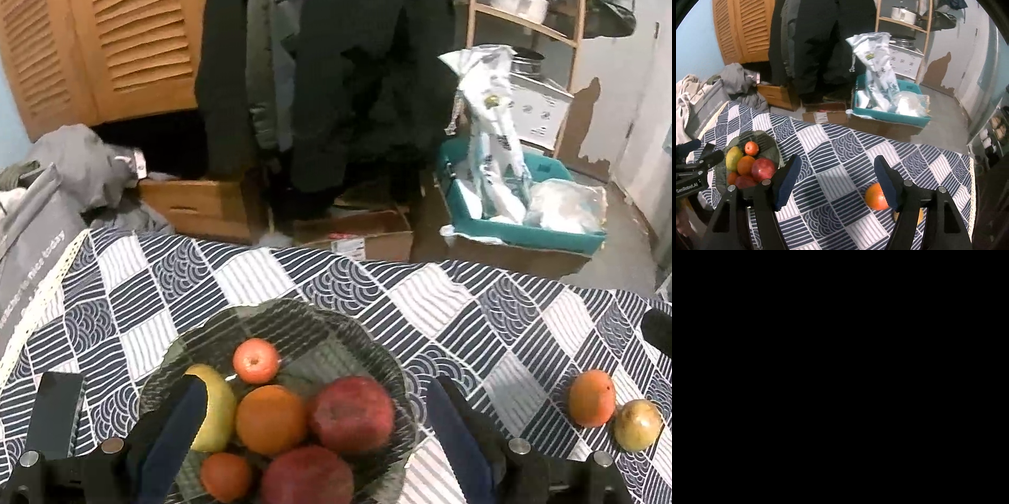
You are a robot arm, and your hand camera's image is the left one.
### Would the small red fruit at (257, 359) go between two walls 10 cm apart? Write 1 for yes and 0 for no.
1

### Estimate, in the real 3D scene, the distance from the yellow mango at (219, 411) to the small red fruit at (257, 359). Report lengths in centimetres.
roughly 6.1 cm

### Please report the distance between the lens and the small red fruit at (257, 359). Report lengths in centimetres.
roughly 29.6 cm

